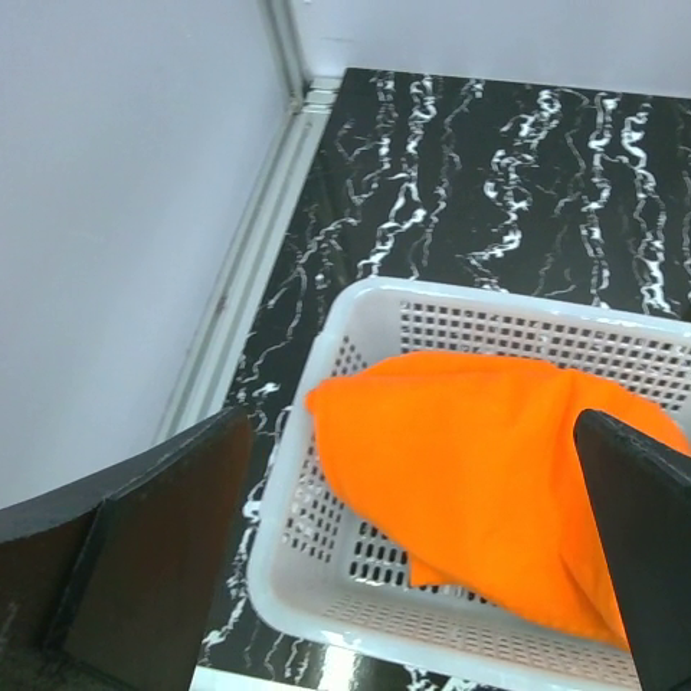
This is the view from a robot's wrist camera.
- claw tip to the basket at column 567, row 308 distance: 30.8 cm
